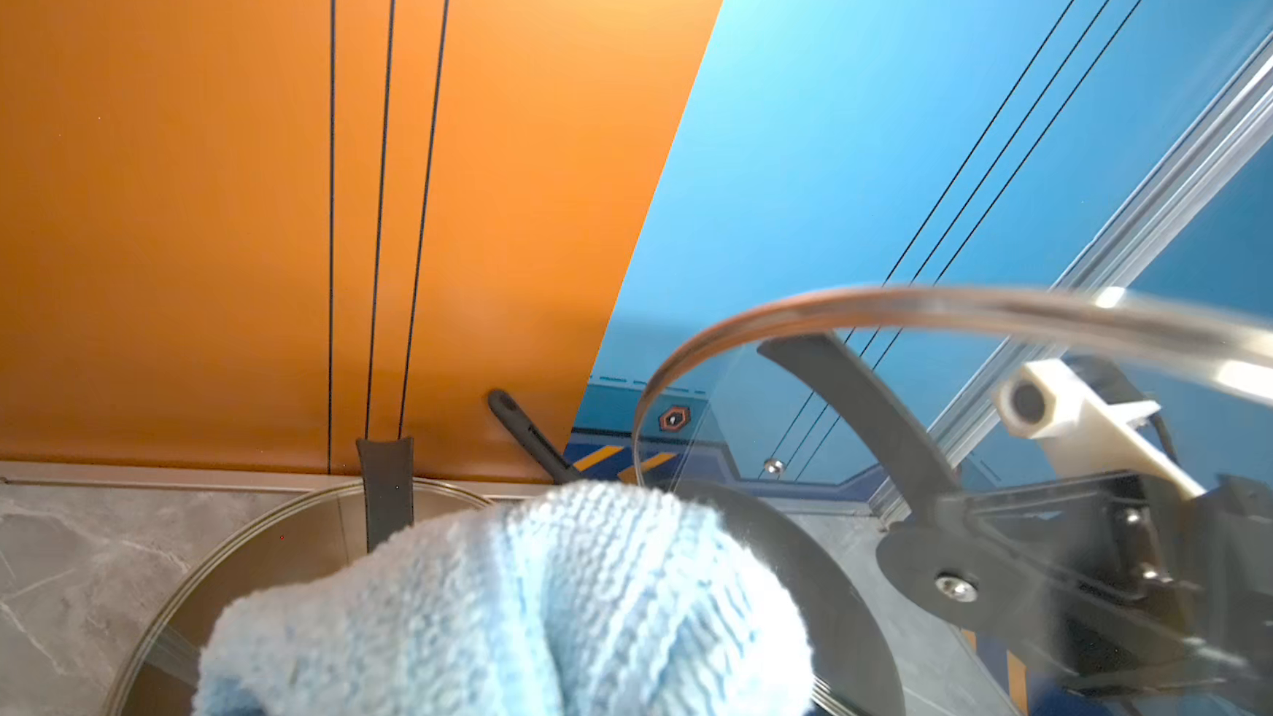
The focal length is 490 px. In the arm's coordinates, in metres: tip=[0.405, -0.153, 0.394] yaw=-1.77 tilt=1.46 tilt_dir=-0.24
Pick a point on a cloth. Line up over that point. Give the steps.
Cloth: pixel (651, 676)
Spot straight below the gripper: (585, 643)
Error right in the image ≈ -0.002 m
Error up in the image ≈ -0.022 m
Image right, in the arm's axes = (cos(yaw), sin(yaw)) = (cos(-1.77), sin(-1.77)) = (-0.198, -0.980)
Image up, in the arm's axes = (-sin(yaw), cos(yaw)) = (0.980, -0.198)
Move = error right * image right + error up * image up = -0.002 * (-0.198, -0.980) + (-0.022) * (0.980, -0.198) = (-0.021, 0.006) m
New position = tip + move = (0.405, -0.153) + (-0.021, 0.006) = (0.384, -0.147) m
Length of the move = sqrt((-0.021)^2 + 0.006^2) = 0.022 m
Lined up already (within 0.02 m)? 0.022 >= 0.02, so no
